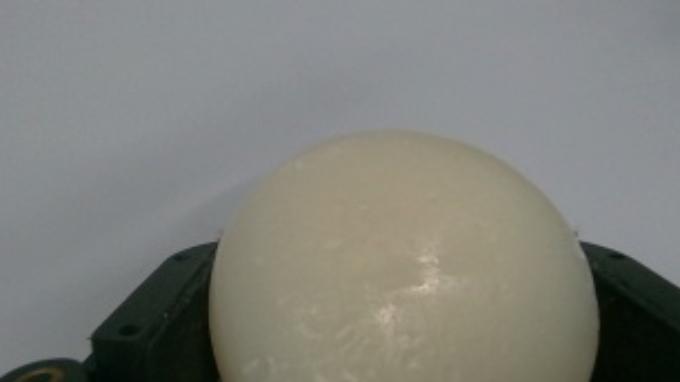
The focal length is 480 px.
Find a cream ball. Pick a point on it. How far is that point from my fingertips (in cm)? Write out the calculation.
Where the fingertips would meet: at (383, 276), depth: about 11.4 cm
Cream ball: at (403, 312), depth: about 6.7 cm
Ahead = object depth - fingertip depth = 6.7 - 11.4 = -4.7 cm
Right of the fingertips: about -0.1 cm
Down from the fingertips: about 0.2 cm
Straight-line distance = sqrt(ahead^2 + right^2 + down^2) = sqrt((-4.7)^2 + (-0.1)^2 + 0.2^2) = 4.7 cm
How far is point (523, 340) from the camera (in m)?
0.066
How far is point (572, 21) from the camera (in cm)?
16.7
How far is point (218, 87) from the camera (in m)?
0.141
